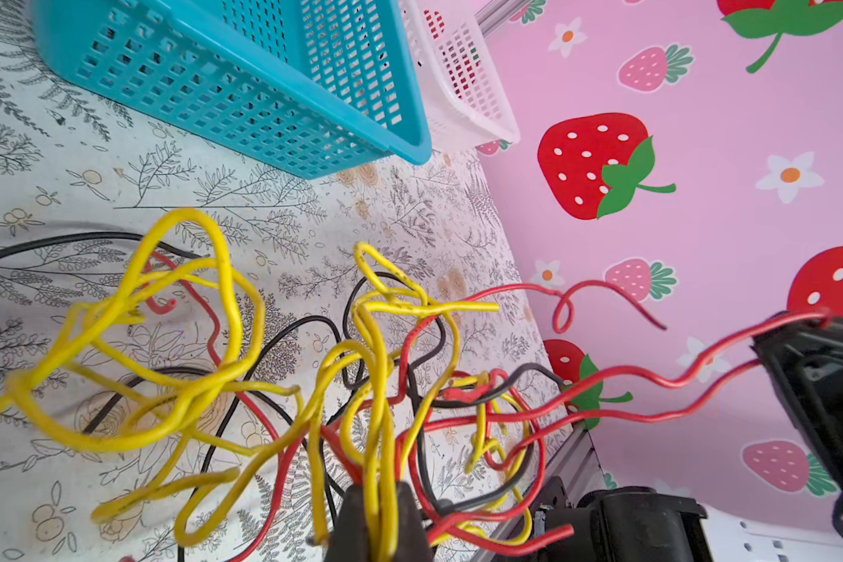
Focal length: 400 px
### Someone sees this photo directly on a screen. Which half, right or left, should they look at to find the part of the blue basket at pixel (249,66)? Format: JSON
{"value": "left"}

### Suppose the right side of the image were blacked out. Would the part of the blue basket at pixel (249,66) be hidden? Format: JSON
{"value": "no"}

